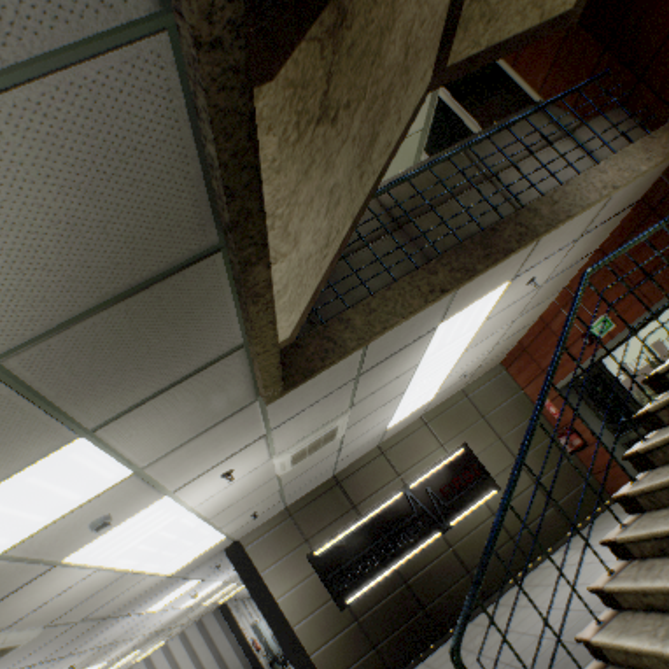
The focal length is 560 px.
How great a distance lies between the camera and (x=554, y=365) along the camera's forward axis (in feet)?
14.0

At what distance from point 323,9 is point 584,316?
7.10 metres

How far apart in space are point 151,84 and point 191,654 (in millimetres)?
21372

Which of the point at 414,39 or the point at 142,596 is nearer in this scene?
the point at 414,39

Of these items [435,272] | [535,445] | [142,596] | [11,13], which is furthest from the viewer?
[535,445]

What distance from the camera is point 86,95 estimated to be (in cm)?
151

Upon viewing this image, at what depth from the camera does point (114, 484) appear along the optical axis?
389 centimetres

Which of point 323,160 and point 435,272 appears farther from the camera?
point 435,272

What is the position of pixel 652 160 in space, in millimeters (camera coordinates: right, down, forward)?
(2984, -1616, 5257)

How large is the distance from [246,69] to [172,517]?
191 inches

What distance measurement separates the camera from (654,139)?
537cm

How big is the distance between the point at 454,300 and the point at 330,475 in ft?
17.6

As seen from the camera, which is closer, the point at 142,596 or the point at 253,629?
the point at 142,596

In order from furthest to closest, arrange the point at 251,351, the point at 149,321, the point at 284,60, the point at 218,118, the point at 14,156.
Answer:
the point at 251,351 > the point at 149,321 > the point at 284,60 > the point at 218,118 > the point at 14,156

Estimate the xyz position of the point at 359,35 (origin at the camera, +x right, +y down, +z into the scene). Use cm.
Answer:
(13, -147, 287)

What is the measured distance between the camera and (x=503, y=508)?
3.78 m

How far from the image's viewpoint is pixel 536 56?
22.3ft

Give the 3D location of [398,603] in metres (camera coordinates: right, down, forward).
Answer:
(1.08, 4.49, 9.03)

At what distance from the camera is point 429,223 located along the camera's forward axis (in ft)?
17.2

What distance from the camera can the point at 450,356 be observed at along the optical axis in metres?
7.37

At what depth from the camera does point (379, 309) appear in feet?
14.6

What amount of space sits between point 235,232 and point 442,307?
327 centimetres

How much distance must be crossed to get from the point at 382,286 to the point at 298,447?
2.20 metres
